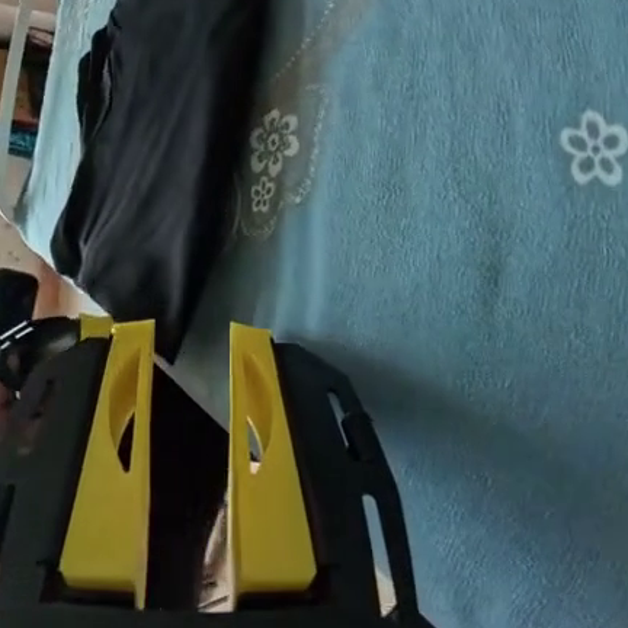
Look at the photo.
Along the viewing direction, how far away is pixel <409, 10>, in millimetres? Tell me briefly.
The camera is separated from pixel <409, 10> by 160 millimetres.

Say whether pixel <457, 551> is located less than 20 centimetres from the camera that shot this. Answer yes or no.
Yes

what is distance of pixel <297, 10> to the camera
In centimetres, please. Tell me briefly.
The camera sees pixel <297, 10> at a depth of 21.0 centimetres.

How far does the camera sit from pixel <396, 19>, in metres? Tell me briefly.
The range from the camera to pixel <396, 19> is 0.165 metres.

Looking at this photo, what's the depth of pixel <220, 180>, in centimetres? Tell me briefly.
The range from the camera to pixel <220, 180> is 24.4 centimetres.

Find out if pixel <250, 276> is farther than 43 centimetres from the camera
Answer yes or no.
No

